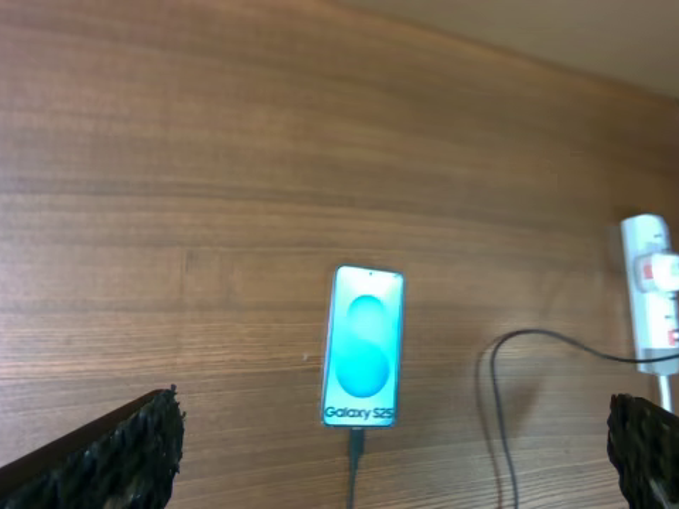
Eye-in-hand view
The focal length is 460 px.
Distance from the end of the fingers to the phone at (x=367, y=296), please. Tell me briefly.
About 34.8 cm from the phone.
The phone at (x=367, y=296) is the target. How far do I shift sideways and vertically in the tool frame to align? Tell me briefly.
Shift 3.6 cm left and 15.7 cm down.
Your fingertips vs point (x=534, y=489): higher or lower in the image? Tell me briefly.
In the image, the fingertips appear higher than point (x=534, y=489).
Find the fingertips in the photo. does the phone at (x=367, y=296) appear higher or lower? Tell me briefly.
In the photo, the phone at (x=367, y=296) appears higher than the fingertips.
